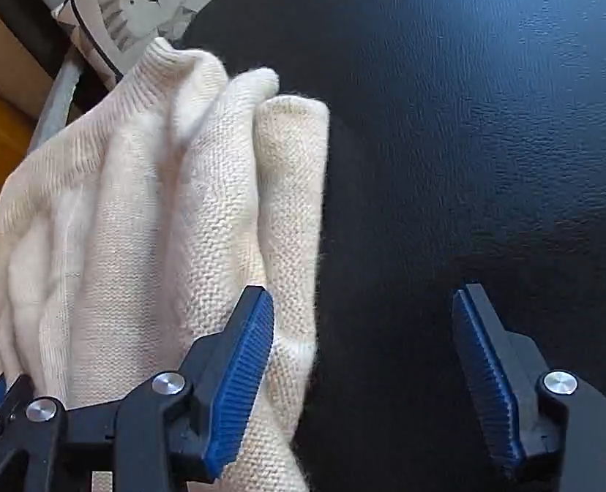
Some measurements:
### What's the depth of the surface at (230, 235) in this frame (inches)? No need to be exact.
Approx. 6 in

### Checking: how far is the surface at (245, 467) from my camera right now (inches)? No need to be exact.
Approx. 4 in

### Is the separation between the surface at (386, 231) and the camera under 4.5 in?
Nope

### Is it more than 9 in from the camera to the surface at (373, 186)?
Nope

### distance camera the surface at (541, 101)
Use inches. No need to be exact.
Approx. 5 in

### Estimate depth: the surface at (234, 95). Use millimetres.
Approx. 193 mm

